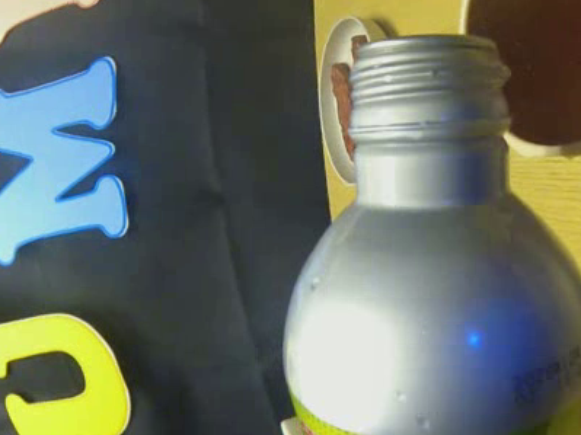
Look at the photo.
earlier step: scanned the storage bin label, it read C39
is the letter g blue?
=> no, it's yellow
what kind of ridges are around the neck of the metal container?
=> screw threads
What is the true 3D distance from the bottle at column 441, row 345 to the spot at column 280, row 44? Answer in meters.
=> 0.823m
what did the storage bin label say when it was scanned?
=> it said C39
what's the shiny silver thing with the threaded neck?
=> it's a metal bottle with no cap on.
